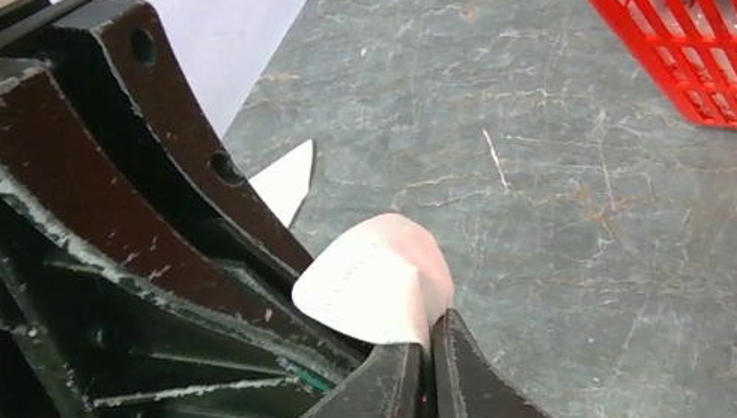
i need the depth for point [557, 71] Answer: I'd estimate 514 millimetres.
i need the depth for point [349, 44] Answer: I'd estimate 702 millimetres.
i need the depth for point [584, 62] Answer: I'd estimate 501 millimetres.
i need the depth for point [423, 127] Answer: I'd estimate 582 millimetres.
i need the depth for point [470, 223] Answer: I'd estimate 505 millimetres.
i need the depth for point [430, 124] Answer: I'd estimate 577 millimetres.
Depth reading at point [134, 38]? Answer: 151 millimetres from the camera.
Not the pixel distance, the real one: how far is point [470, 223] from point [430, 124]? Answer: Straight line: 115 millimetres.
